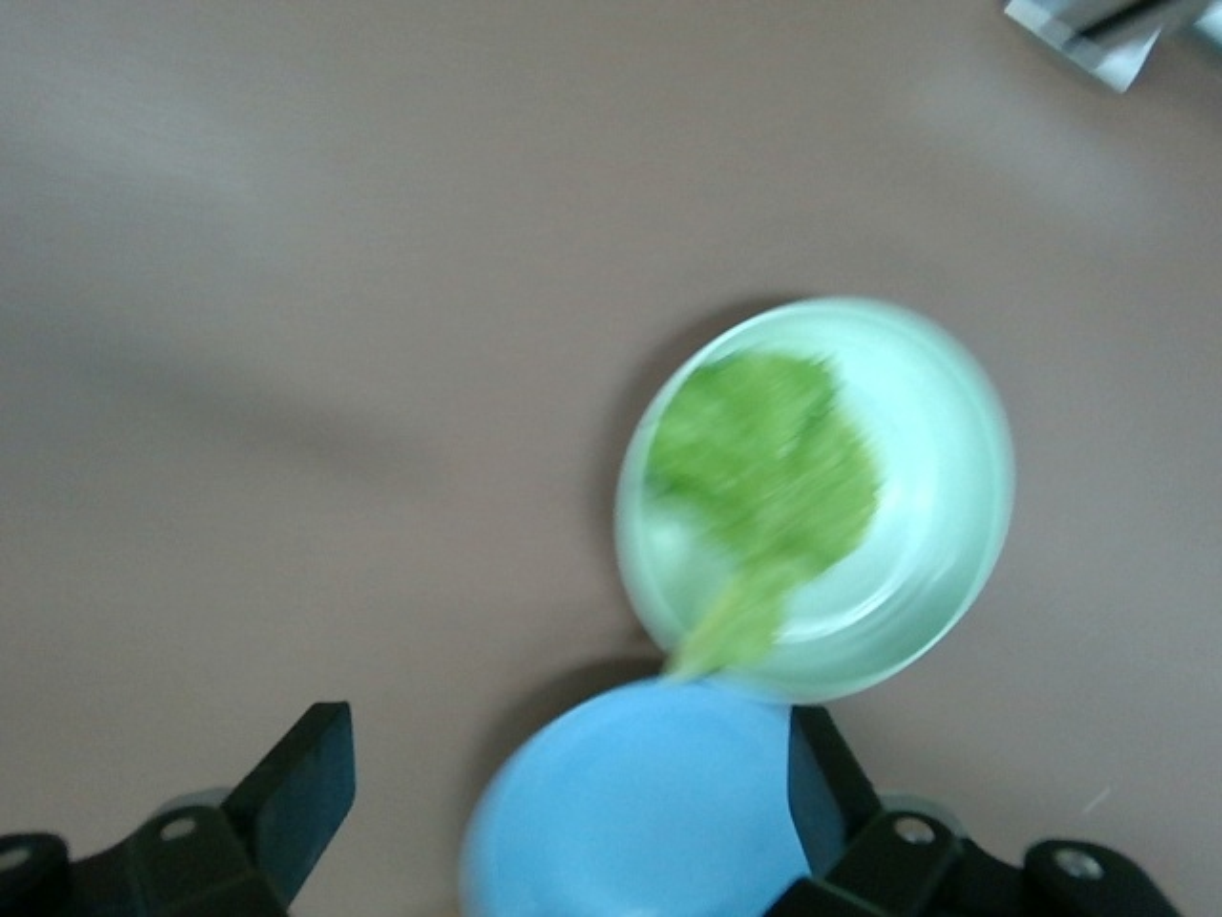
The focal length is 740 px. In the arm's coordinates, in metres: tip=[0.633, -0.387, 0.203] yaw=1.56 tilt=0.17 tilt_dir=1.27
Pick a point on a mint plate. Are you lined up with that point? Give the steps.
Mint plate: pixel (948, 440)
Going straight down, the gripper lands at: (528, 537)
Offset right in the image ≈ 0.214 m
Offset up in the image ≈ 0.041 m
Image right, in the arm's axes = (cos(yaw), sin(yaw)) = (cos(1.56), sin(1.56)) = (0.011, 1.000)
Image up, in the arm's axes = (-sin(yaw), cos(yaw)) = (-1.000, 0.011)
Move = offset right · image right + offset up · image up = 0.214 · (0.011, 1.000) + 0.041 · (-1.000, 0.011) = (-0.039, 0.214) m
New position = tip + move = (0.633, -0.387) + (-0.039, 0.214) = (0.594, -0.173) m
Distance to move = √((-0.039)² + 0.214²) = 0.218 m
Lined up (within 0.02 m)? 0.218 ≥ 0.02, so no
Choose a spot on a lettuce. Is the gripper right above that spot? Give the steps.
Lettuce: pixel (764, 469)
Going straight down, the gripper lands at: (528, 537)
Offset right in the image ≈ 0.112 m
Offset up in the image ≈ 0.032 m
Image right, in the arm's axes = (cos(yaw), sin(yaw)) = (cos(1.56), sin(1.56)) = (0.011, 1.000)
Image up, in the arm's axes = (-sin(yaw), cos(yaw)) = (-1.000, 0.011)
Move = offset right · image right + offset up · image up = 0.112 · (0.011, 1.000) + 0.032 · (-1.000, 0.011) = (-0.031, 0.112) m
New position = tip + move = (0.633, -0.387) + (-0.031, 0.112) = (0.602, -0.275) m
Distance to move = √((-0.031)² + 0.112²) = 0.116 m
Lined up (within 0.02 m)? 0.116 ≥ 0.02, so no
